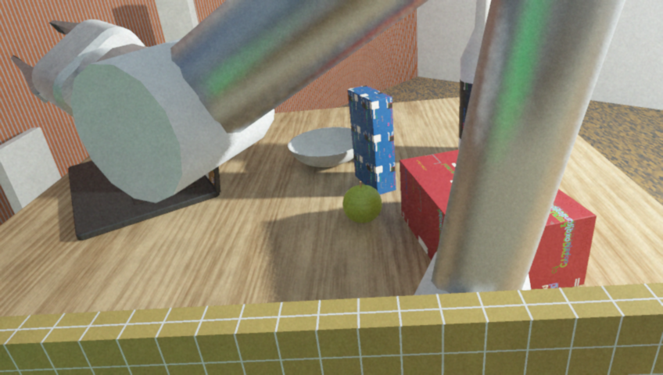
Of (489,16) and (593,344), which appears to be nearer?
(593,344)

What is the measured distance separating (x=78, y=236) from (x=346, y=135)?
0.533 m

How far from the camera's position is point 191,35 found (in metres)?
0.281

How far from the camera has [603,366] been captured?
214mm

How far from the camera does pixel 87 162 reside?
1041mm

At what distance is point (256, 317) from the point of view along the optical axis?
0.731ft

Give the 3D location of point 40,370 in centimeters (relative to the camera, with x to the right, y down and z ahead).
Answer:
(-14.6, 9.2, 23.2)

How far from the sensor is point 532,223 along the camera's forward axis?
310mm

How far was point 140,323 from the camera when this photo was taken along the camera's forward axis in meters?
0.228

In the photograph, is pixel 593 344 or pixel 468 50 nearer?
pixel 593 344

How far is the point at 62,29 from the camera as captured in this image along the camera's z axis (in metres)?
0.493

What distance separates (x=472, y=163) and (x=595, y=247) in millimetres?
404

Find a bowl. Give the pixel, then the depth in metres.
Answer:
(323, 146), 0.988 metres

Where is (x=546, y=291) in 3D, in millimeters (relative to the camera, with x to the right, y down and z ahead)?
(101, 49, 218)

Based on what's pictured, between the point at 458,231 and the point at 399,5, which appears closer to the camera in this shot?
the point at 399,5

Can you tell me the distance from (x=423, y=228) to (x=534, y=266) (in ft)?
0.498

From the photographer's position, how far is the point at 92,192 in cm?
89.5

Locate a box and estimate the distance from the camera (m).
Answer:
[373, 137], 0.745 m

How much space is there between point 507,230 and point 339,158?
0.576 metres
